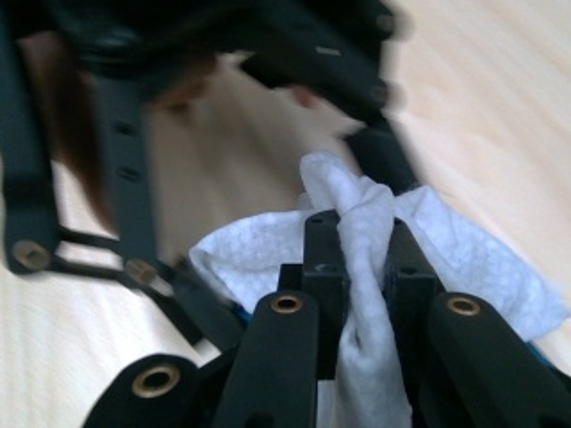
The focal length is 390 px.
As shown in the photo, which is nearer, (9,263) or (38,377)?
(9,263)

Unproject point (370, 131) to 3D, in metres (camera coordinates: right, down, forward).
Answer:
(0.028, -0.027, 0.125)

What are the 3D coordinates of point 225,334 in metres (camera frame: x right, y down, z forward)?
(-0.015, 0.031, 0.099)

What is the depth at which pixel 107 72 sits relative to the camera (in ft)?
0.287

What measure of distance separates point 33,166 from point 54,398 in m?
0.083

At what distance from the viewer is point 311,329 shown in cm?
6.0

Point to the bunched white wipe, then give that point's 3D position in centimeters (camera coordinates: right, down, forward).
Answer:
(461, 259), at (4.0, 1.0, 8.6)

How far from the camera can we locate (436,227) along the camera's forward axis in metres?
0.088

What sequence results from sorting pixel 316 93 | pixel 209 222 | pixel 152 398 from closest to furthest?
pixel 152 398
pixel 316 93
pixel 209 222

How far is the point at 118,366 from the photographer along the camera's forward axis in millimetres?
129

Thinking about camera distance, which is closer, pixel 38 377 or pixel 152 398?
pixel 152 398

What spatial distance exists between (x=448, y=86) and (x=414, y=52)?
0.028 meters

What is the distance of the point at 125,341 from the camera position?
0.436ft

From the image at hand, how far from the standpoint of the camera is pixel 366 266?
7.6 cm

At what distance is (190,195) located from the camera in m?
0.160

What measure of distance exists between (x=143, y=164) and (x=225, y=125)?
0.298 ft

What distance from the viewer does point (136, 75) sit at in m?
0.091
